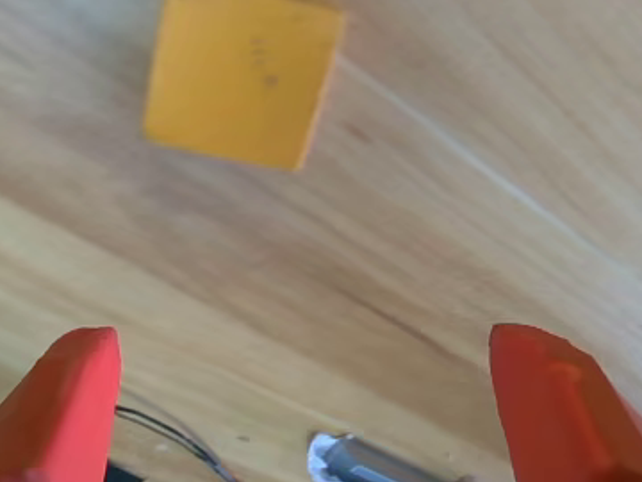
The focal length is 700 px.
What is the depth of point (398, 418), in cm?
27.9
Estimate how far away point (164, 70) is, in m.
0.159
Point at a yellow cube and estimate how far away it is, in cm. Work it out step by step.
Pixel: (248, 38)
Edges: (157, 45), (325, 87)
Span in pixels = √((325 - 157)² + (87 - 45)²) = 173 px
Physical span ≈ 4.0 cm
Distance = focal length · physical span / span in pixels = 700 · 4.0 / 173 = 16.2 cm
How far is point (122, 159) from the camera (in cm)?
21.0
